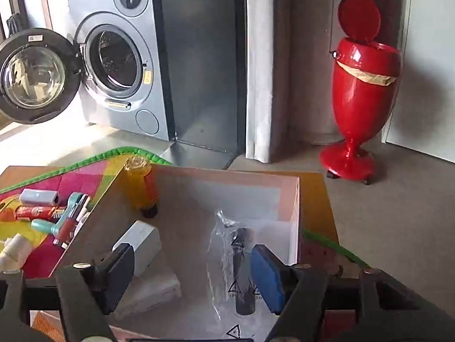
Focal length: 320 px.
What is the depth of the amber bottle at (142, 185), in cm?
36.0
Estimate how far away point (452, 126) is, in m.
1.143
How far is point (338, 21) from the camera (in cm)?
105.5
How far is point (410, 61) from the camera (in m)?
1.127
